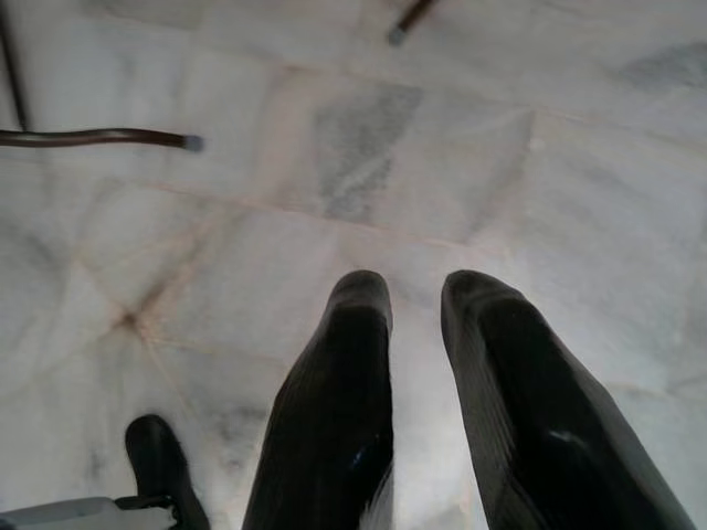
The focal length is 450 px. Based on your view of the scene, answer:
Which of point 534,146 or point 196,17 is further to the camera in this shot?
point 196,17

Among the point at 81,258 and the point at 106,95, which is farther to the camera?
the point at 106,95

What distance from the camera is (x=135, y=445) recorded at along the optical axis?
24.81 inches

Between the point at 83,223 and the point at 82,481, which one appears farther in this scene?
the point at 83,223

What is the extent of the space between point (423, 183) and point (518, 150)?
166 millimetres

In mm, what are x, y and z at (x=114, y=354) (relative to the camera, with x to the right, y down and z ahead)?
(-374, 147, 685)

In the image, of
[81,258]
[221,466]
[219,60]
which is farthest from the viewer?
[219,60]

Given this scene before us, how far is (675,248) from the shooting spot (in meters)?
0.670

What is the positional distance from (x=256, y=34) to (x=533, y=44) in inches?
20.22

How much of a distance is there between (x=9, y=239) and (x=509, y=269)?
833 millimetres

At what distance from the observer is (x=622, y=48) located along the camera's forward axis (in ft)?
2.724

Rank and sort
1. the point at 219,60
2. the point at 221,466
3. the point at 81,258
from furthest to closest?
the point at 219,60
the point at 81,258
the point at 221,466

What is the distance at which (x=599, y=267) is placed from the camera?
2.201 ft

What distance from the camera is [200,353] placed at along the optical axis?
67.6cm

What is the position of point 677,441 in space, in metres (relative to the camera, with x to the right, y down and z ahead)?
(0.448, 0.253, 0.620)

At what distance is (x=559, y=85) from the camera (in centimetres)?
78.0

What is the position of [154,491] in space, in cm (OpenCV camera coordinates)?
(-26.1, 30.0, 57.2)

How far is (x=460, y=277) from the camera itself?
0.316ft

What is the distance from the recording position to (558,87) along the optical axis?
77.8 centimetres

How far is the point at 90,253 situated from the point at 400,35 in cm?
65.2

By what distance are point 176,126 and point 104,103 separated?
16.2 centimetres

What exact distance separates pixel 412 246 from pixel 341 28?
441 millimetres

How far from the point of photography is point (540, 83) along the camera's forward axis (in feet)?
2.553
